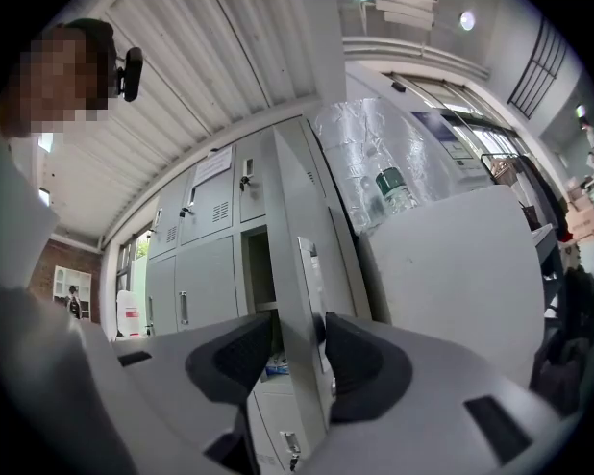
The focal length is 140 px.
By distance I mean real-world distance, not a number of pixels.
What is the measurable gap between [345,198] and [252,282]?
0.339 meters

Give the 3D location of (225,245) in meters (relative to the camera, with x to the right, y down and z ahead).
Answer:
(-0.216, 0.024, 0.414)

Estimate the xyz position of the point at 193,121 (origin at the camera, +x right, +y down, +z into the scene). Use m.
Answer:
(-1.111, -1.241, 1.125)

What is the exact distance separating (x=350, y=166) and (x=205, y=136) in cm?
181.5

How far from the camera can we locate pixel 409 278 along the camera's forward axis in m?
0.220

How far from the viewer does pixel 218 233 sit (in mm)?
435

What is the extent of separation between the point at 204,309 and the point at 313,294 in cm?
42.4

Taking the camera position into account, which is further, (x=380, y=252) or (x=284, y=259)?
(x=380, y=252)

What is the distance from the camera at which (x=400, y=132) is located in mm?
391

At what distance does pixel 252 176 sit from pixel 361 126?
457 millimetres

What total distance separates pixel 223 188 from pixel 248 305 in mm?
412

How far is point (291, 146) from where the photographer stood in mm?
473

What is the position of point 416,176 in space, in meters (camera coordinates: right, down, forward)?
(0.331, -0.172, 0.316)

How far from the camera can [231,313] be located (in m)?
0.345

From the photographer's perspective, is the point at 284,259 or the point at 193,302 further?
the point at 193,302

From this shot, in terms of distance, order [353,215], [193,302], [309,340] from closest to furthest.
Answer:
[309,340] → [353,215] → [193,302]

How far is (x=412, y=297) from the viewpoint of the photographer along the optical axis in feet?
0.685

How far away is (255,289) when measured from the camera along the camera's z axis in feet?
1.265

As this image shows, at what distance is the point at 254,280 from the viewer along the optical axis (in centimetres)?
39.4

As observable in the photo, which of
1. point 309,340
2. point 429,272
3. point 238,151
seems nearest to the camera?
point 309,340

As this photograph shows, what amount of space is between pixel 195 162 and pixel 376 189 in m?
1.898

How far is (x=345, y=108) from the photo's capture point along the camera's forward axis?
1.715ft

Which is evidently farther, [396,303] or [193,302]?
[193,302]
